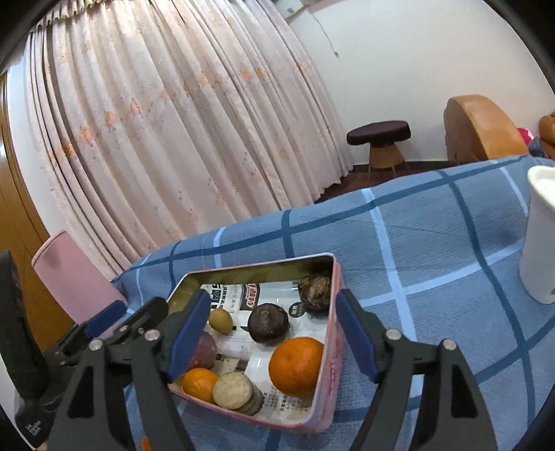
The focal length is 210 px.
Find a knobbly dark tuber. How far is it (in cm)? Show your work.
Pixel: (315, 290)
Edges: (314, 275), (319, 315)
Size in the image = sqrt((319 - 314)**2 + (315 - 275)**2) = 40 px
True size ~ 3.8 cm
Distance = focal length * true size / size in the image = 210 * 3.8 / 40 = 19.9 cm
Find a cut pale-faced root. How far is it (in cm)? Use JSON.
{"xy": [232, 389], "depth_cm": 12.9}
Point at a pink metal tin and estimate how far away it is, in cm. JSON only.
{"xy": [329, 350], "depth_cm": 11.7}
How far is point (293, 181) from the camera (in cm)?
167.3
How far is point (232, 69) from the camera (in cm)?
113.7
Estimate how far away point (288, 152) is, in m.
1.589
